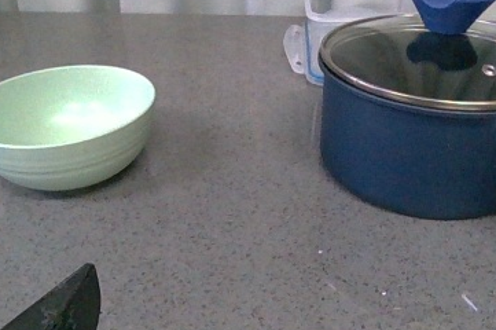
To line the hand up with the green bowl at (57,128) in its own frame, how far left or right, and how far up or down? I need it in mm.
Shift 183 mm left and 137 mm down.
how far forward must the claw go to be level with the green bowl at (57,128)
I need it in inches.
The green bowl at (57,128): 12.9 in.
